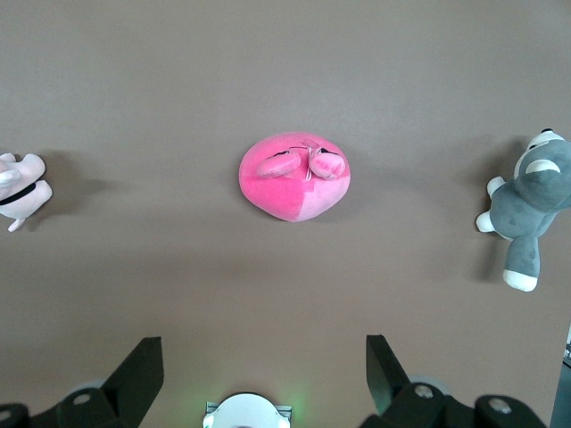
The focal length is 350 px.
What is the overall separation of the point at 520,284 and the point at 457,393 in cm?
31.6

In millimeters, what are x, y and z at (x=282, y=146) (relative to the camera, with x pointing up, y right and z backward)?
(106, -8, -534)

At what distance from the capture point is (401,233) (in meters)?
0.70

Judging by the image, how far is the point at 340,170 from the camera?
0.50 meters

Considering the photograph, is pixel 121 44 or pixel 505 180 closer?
pixel 121 44

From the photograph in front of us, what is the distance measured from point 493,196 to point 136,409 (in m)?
0.71

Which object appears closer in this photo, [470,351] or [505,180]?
[505,180]

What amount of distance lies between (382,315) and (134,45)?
0.72 m

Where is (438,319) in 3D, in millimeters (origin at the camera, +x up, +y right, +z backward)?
(-221, 320, -728)

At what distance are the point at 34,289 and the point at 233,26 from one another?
655mm

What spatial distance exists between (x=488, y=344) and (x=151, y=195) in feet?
2.54

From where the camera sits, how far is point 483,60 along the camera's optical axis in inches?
25.26

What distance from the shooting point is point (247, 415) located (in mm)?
697

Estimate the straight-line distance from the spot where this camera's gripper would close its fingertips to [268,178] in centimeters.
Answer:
39.0

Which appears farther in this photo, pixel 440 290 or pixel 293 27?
pixel 440 290

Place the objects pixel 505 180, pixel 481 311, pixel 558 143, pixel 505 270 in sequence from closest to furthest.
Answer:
pixel 558 143 → pixel 505 270 → pixel 505 180 → pixel 481 311

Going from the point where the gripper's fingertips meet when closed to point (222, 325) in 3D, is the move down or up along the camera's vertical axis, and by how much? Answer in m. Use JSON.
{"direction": "down", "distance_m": 0.170}

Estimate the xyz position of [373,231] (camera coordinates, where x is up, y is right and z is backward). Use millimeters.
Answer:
(-32, 172, -694)

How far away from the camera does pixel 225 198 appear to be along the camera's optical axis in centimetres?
67.7

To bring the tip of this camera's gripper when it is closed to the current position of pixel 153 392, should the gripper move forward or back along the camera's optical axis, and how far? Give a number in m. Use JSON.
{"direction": "back", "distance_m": 0.026}

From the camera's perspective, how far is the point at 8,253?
2.254 feet

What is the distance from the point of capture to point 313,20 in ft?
2.05

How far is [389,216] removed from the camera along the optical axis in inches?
27.13

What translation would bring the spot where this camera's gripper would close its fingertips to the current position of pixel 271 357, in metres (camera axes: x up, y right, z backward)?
(-0.243, -0.023, -0.571)

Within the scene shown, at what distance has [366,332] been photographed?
730mm

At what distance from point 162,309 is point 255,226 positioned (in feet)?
0.86

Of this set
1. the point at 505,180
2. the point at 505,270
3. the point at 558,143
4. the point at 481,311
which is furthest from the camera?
the point at 481,311
